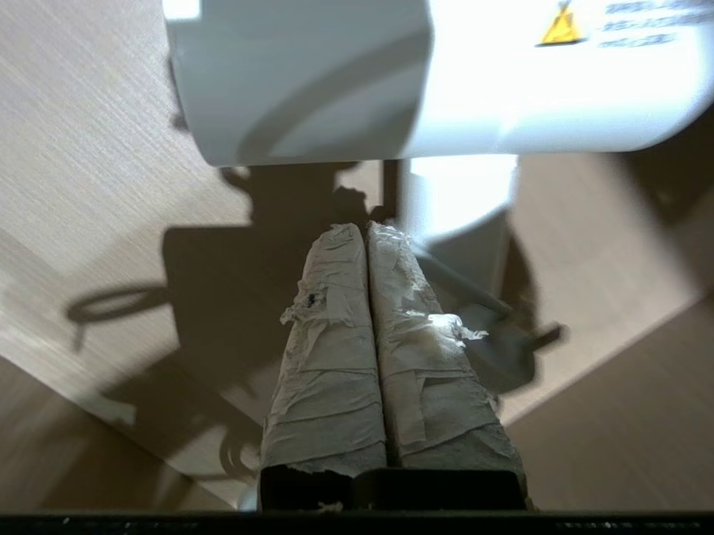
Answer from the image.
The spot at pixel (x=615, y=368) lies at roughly 22.2 cm from the camera.
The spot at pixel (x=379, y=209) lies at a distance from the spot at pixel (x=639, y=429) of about 14.1 cm.
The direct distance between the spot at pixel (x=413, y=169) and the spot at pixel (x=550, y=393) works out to 15.2 cm.
